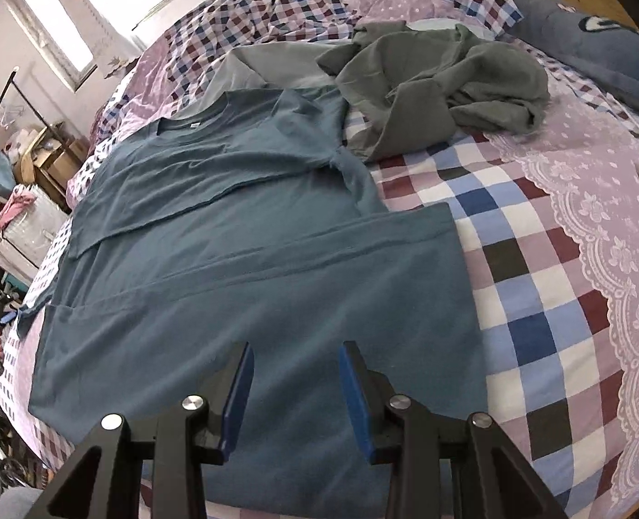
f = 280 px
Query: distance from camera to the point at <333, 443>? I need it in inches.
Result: 4 inches from the camera.
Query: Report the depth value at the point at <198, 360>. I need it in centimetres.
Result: That's 16 centimetres.
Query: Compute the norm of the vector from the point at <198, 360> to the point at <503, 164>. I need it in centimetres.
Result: Straight line: 27 centimetres.
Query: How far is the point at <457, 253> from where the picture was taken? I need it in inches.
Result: 6 inches from the camera.
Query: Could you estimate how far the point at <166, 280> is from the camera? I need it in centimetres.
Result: That's 21 centimetres.
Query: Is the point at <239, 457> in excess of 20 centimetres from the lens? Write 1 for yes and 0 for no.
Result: 0
